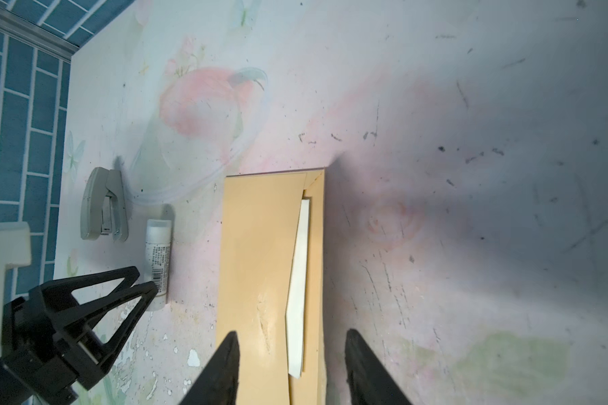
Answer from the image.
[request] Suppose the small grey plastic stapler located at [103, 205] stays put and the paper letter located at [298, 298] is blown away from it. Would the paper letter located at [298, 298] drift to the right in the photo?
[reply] Yes.
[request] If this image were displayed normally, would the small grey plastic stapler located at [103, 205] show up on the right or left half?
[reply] Left.
